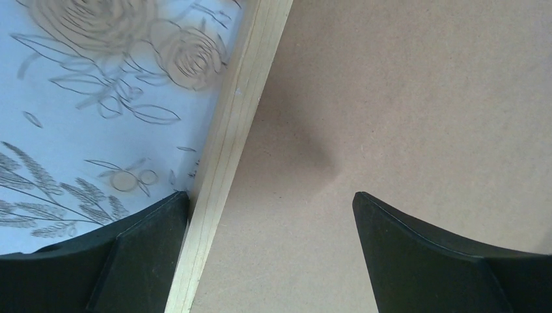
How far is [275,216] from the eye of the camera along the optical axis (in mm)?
169

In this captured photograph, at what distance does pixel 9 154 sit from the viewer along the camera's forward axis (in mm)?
112

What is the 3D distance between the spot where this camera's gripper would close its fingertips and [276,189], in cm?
1.2

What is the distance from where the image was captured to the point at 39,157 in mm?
116

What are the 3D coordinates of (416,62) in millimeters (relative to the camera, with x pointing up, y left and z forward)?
(56, -81, 161)

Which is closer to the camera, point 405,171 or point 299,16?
point 299,16

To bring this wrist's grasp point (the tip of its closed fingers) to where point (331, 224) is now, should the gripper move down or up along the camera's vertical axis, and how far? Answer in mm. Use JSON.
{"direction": "down", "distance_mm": 25}

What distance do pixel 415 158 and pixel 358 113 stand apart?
2.40 inches

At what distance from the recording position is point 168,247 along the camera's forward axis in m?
0.116

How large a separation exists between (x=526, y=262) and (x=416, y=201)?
0.552 feet

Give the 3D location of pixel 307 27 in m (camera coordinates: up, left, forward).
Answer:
(0.062, -0.014, 0.132)

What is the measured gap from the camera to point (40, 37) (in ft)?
0.336

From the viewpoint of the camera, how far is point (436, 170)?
0.199 m

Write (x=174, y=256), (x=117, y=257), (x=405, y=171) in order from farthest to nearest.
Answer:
1. (x=405, y=171)
2. (x=174, y=256)
3. (x=117, y=257)

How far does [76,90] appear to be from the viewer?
11.3 centimetres

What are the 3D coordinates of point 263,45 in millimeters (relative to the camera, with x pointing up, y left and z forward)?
(53, 7, 129)

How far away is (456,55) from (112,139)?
197mm

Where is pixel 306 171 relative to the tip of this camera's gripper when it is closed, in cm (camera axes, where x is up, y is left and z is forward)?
(1.2, -1.9, 1.4)

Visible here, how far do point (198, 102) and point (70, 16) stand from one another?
5.7 cm

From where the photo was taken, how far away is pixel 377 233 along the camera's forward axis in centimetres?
11.5

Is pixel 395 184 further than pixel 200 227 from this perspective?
Yes

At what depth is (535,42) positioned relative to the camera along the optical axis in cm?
18.6

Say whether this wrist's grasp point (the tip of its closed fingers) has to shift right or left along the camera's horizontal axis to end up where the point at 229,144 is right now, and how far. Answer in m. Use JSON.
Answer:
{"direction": "left", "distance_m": 0.022}

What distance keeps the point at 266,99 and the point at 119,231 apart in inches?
3.38

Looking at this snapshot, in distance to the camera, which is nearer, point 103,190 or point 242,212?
point 103,190

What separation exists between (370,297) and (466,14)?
21.7cm

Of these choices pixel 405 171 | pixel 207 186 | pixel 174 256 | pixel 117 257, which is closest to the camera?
pixel 117 257
